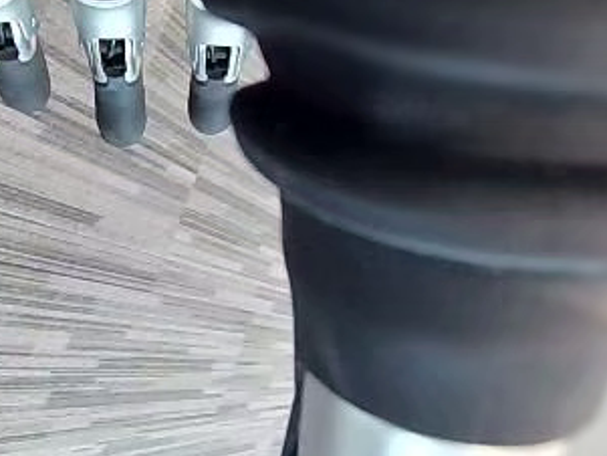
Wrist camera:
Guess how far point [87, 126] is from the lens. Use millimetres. 792 millimetres
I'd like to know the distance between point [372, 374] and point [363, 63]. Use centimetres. 4.8 centimetres
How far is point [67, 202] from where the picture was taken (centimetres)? 81.4 centimetres
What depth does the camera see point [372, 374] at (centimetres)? 9.5 centimetres
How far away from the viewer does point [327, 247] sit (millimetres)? 88 millimetres
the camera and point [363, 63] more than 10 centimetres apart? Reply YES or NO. NO
